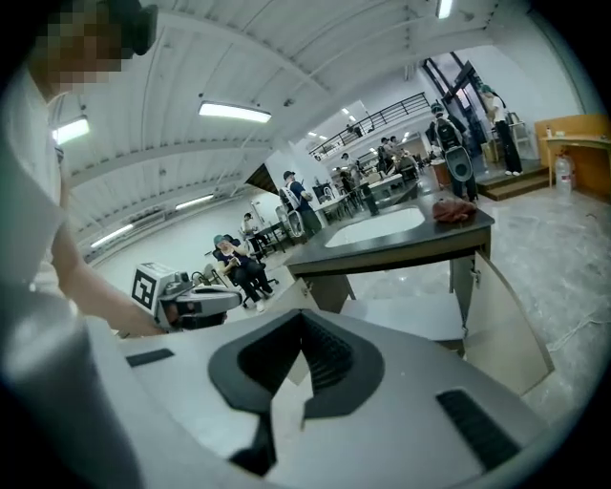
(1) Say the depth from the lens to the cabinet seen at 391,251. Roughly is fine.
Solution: 40 centimeters
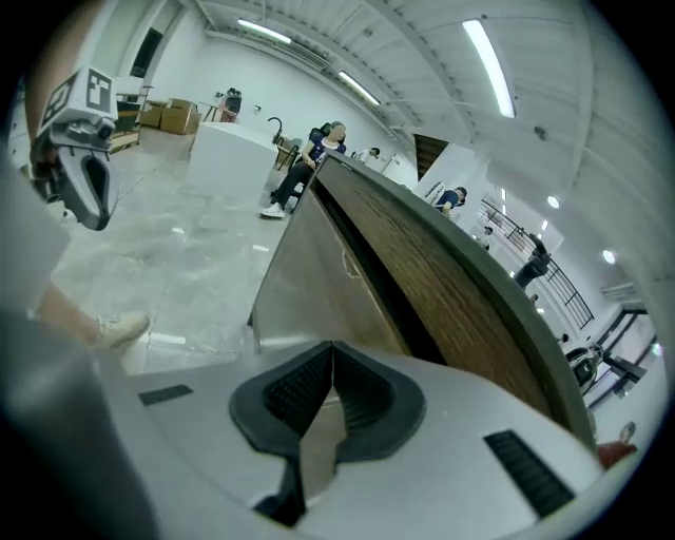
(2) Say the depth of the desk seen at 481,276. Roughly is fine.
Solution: 8 centimeters
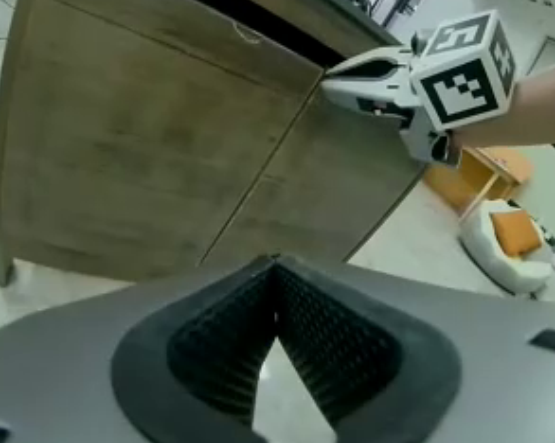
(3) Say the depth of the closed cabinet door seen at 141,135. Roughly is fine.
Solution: 34 centimeters
